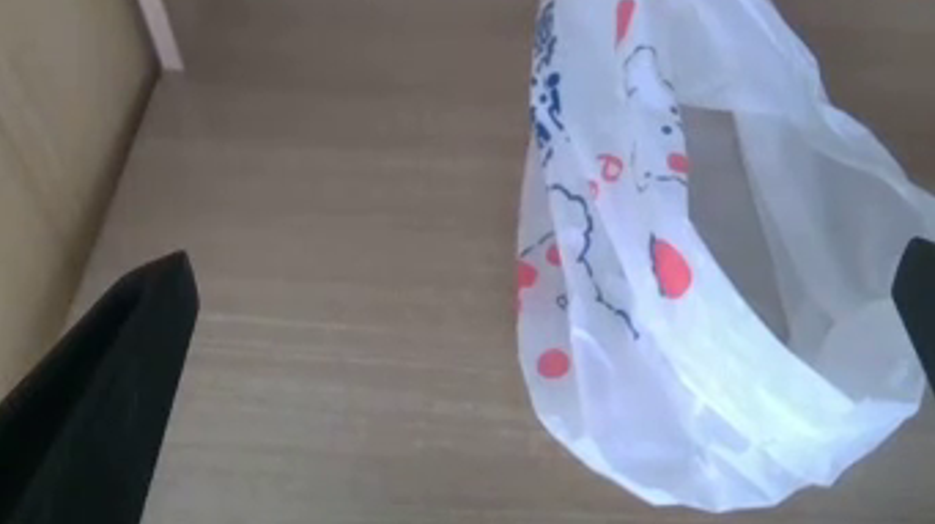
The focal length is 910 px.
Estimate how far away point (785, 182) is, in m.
0.54
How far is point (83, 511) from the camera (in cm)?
9.2
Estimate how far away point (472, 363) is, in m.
0.49
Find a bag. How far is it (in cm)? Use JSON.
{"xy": [681, 300], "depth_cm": 38.9}
